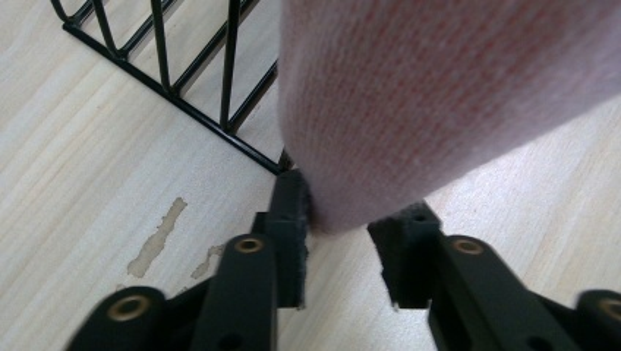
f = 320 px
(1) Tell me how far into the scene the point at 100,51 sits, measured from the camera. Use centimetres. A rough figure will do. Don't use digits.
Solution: fifteen centimetres
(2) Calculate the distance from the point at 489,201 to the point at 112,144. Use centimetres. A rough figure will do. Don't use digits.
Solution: eighteen centimetres
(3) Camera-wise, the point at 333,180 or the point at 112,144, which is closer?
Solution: the point at 333,180
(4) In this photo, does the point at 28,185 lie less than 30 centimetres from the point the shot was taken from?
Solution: yes
